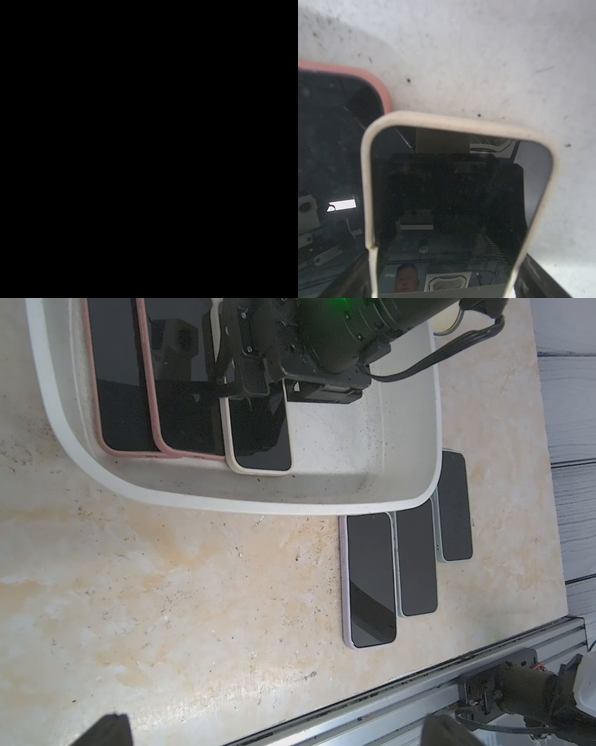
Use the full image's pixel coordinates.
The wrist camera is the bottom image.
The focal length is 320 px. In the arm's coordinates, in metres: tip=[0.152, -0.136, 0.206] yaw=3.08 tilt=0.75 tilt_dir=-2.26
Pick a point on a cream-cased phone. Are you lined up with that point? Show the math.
Cream-cased phone: pixel (258, 437)
Going straight down, the gripper lands at: (151, 627)
Error right in the picture ≈ 0.085 m
Error up in the picture ≈ 0.158 m
Picture right, in the arm's axes = (cos(yaw), sin(yaw)) = (cos(3.08), sin(3.08)) = (-0.998, 0.062)
Picture up, in the arm's axes = (-sin(yaw), cos(yaw)) = (-0.062, -0.998)
Move = error right × picture right + error up × picture up = 0.085 × (-0.998, 0.062) + 0.158 × (-0.062, -0.998) = (-0.095, -0.152) m
Goal = tip + move = (0.152, -0.136) + (-0.095, -0.152) = (0.057, -0.288) m
Distance to move = √((-0.095)² + (-0.152)²) = 0.179 m
Lined up (within 0.02 m)? 0.179 ≥ 0.02, so no
